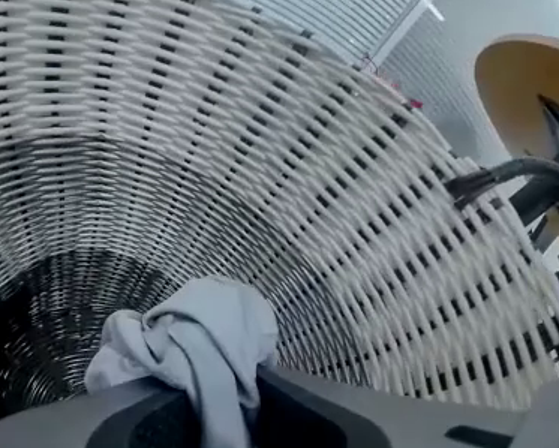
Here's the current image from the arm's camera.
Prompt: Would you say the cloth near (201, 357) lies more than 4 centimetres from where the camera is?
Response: Yes.

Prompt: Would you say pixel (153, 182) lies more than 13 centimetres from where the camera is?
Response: Yes.

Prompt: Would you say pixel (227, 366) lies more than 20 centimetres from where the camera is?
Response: No.

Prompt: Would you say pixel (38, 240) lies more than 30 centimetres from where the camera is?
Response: No.

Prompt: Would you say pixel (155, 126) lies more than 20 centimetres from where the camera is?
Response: No.

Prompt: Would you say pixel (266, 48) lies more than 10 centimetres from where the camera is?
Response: Yes.

